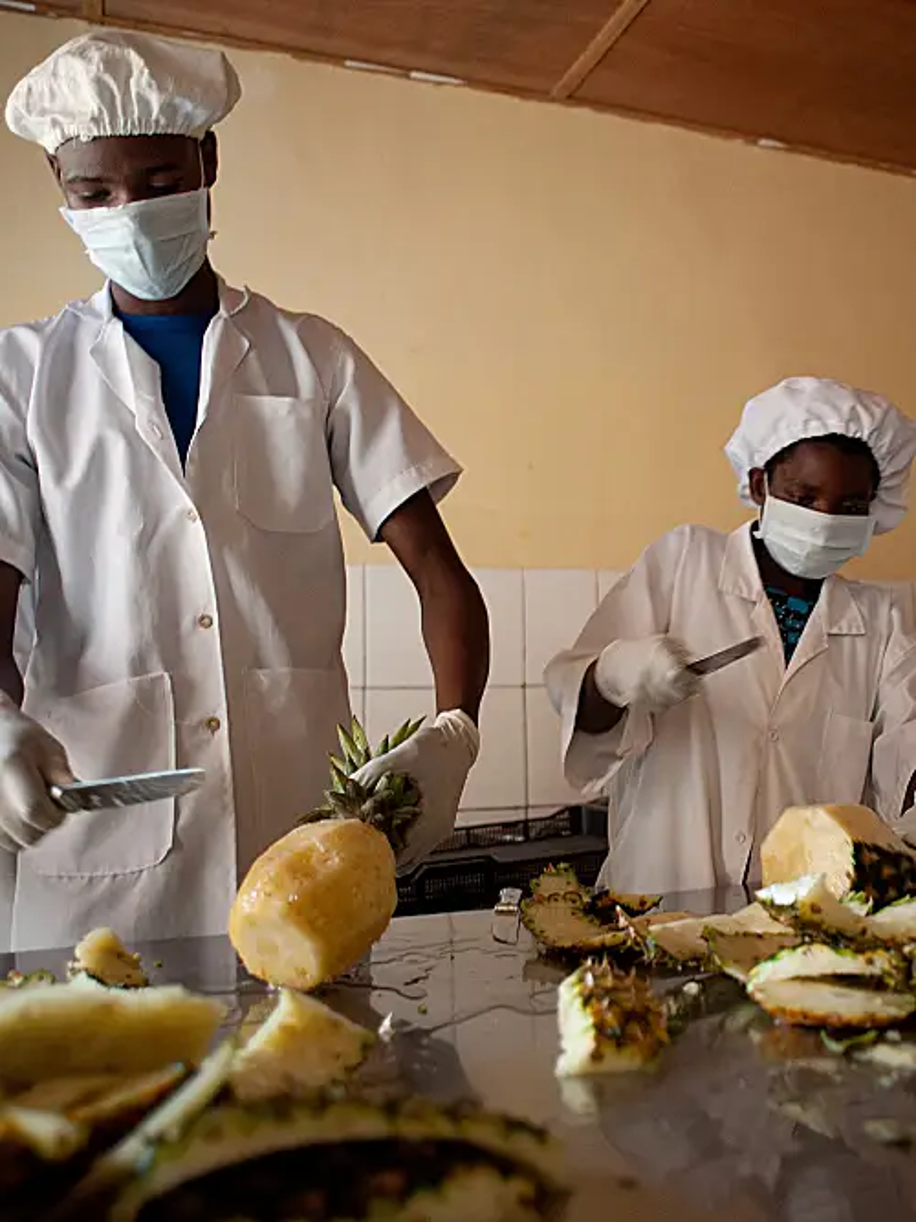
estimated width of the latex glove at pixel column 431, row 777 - 0.10m
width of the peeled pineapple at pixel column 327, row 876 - 0.11m
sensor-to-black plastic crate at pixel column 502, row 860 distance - 2.55m
